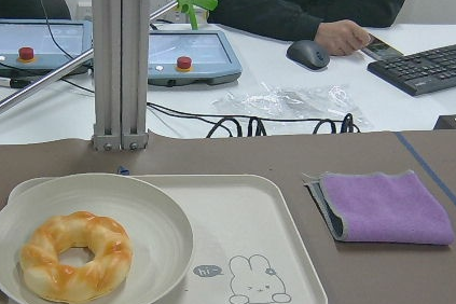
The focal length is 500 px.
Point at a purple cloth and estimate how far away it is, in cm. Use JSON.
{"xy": [377, 207], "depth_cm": 56.9}
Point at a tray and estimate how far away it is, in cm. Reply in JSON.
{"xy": [252, 280], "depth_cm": 49.0}
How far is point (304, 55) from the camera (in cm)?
112.1
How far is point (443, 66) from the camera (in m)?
1.11
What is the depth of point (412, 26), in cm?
133.6
